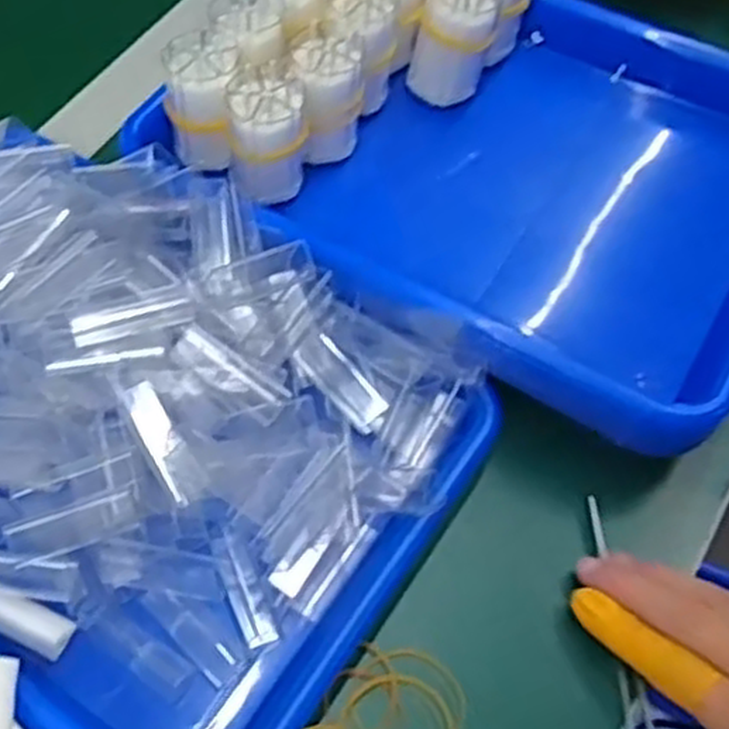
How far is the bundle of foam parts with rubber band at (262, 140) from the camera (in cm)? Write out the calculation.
Endpoints: (263, 75), (275, 206)
Actual span ≈ 6.7 cm
Apparent span = √((275 − 263)² + (206 − 75)²) = 132 px
Focal length ≈ 900 px
Depth = focal length × actual span ÷ apparent span = 900 × 6.7 ÷ 132 = 45.7 cm
